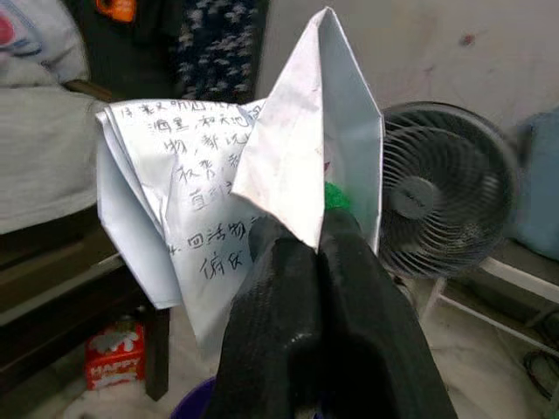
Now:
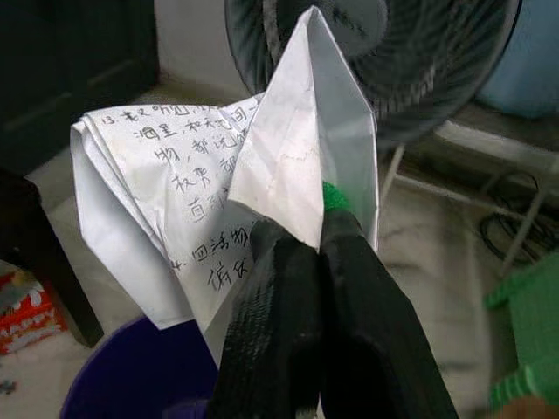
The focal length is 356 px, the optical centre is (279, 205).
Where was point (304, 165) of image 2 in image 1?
moved
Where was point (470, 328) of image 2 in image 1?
out of view
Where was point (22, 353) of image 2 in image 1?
[102, 391]
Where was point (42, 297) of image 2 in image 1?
[133, 345]
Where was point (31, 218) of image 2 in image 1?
hidden
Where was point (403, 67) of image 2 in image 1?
[449, 225]
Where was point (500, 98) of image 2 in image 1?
[542, 243]
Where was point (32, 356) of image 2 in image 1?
[109, 397]
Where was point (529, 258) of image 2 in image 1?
out of view
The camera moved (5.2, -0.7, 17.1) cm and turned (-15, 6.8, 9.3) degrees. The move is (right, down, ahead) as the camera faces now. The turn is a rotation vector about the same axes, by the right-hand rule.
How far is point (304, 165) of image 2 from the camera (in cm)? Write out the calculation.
Match in image 1: it moved, so can't triangulate
Depth ~ 8.2 cm
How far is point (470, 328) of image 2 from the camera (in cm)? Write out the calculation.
Match in image 1: out of view, so can't triangulate
Depth ~ 86.7 cm
